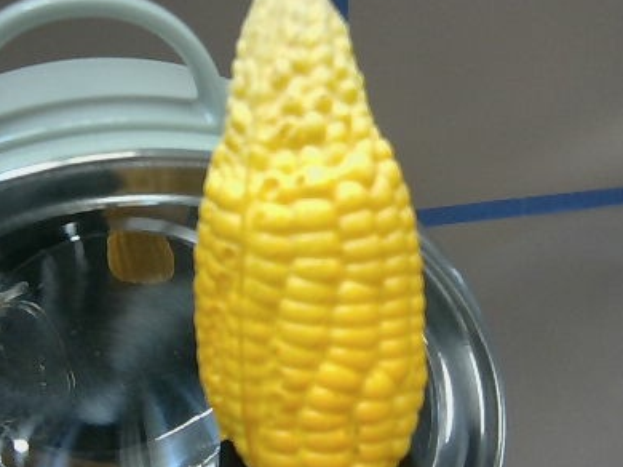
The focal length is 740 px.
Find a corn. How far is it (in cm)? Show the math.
Location: (309, 298)
Opposite edges: (196, 288), (421, 283)
Size in pixels = sqrt((421 - 196)**2 + (288 - 283)**2) = 225 px
True size ~ 4.1 cm
Distance = focal length * true size / size in pixels = 740 * 4.1 / 225 = 13.5 cm
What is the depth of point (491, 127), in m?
0.362
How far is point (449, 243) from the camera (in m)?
0.380
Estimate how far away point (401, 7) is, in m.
0.328
